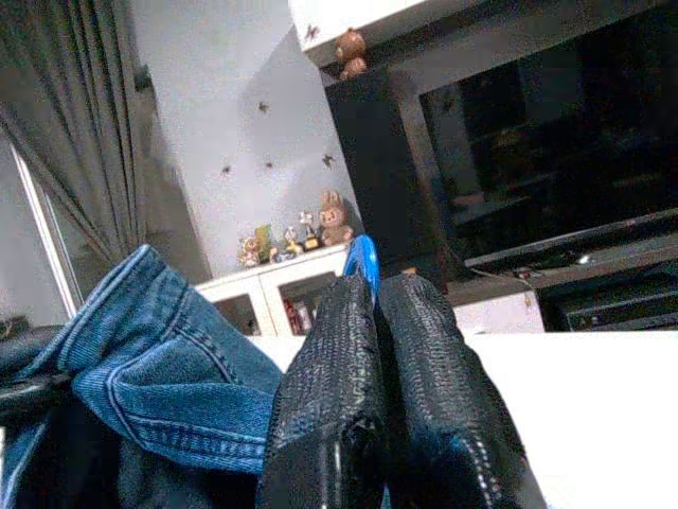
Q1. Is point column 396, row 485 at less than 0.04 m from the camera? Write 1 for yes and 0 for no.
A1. 0

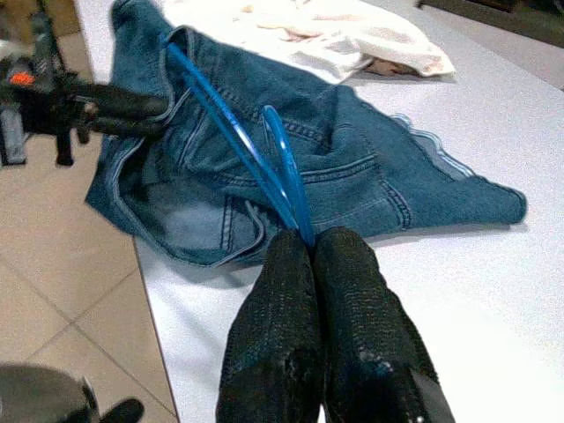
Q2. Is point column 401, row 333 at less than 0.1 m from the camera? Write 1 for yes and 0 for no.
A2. 1

